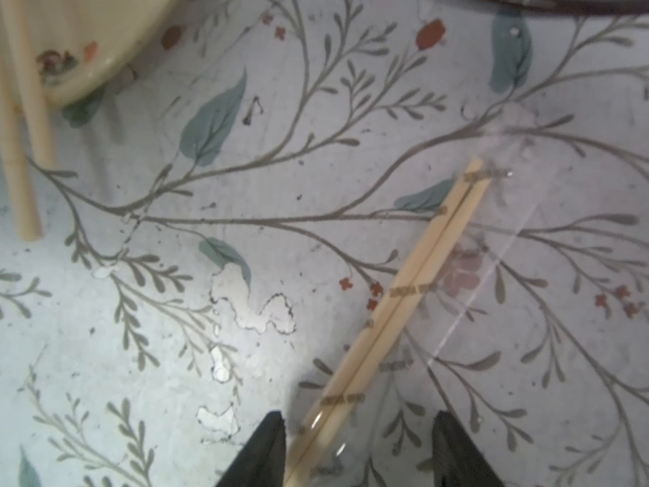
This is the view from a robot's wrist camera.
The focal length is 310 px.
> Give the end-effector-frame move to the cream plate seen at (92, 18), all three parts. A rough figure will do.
left 87 millimetres / up 106 millimetres / forward 59 millimetres
